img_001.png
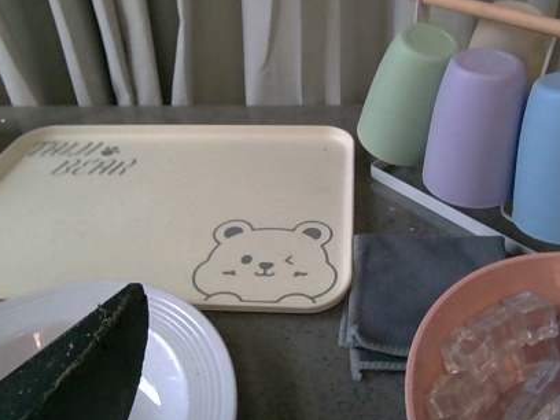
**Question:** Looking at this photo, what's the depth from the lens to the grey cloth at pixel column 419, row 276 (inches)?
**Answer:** 16.2 inches

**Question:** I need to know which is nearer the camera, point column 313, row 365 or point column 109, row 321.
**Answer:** point column 109, row 321

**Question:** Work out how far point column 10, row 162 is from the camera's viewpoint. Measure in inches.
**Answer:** 24.1 inches

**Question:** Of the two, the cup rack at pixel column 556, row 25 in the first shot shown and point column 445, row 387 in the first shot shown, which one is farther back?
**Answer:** the cup rack at pixel column 556, row 25 in the first shot shown

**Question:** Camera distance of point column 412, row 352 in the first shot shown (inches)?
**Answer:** 10.1 inches

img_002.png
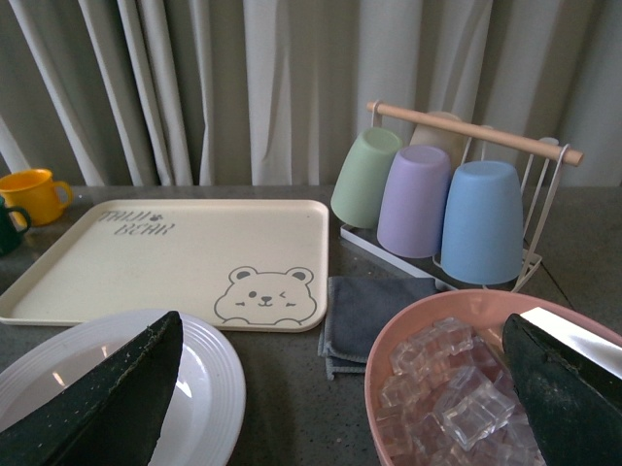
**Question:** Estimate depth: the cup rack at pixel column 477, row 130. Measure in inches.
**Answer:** 16.5 inches

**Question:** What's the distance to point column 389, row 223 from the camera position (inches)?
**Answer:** 16.5 inches

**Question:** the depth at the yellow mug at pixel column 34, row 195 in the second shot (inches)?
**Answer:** 22.6 inches

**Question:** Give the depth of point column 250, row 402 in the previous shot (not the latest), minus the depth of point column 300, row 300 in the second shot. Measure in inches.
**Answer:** -3.4 inches

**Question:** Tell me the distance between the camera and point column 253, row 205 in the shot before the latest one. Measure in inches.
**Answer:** 20.5 inches

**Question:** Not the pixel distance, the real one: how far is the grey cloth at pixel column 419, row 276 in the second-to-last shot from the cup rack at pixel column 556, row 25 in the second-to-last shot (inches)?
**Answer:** 8.8 inches

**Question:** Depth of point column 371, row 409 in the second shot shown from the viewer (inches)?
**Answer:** 8.9 inches

